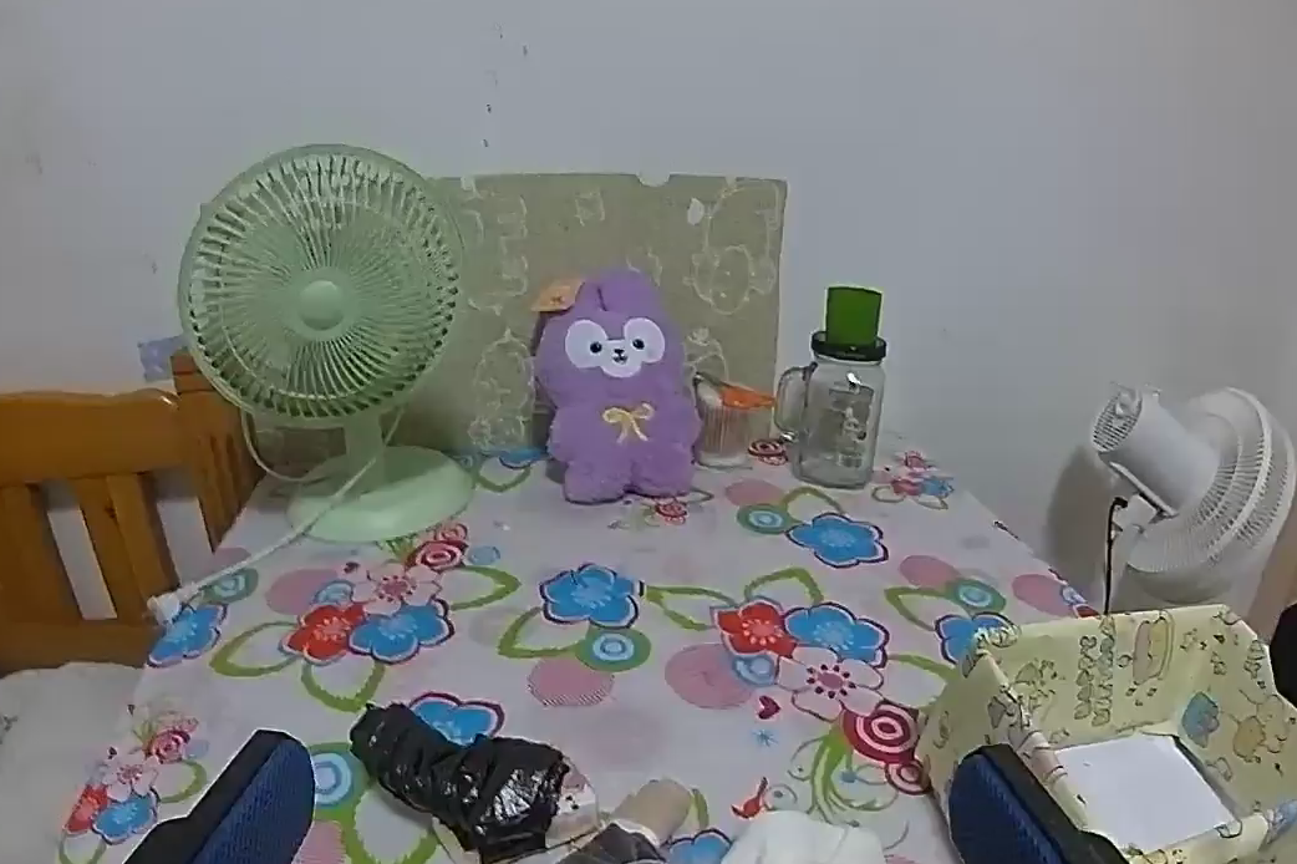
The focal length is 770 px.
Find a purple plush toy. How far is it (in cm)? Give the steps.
Location: (609, 354)
Edges: (549, 398), (686, 374)
Size in pixels = √((686 - 549)² + (398 - 374)²) = 139 px
Physical size ≈ 12.9 cm
Distance from the camera = focal length · physical size / size in pixels = 770 · 12.9 / 139 = 71.5 cm
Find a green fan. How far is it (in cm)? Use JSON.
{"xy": [319, 286], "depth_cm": 48.0}
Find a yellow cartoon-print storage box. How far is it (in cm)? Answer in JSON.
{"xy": [1190, 674], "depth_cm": 36.4}
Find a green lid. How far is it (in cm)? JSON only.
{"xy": [852, 309], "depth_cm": 65.8}
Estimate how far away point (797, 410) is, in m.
0.787
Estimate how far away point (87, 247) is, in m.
0.616
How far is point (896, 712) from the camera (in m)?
0.436
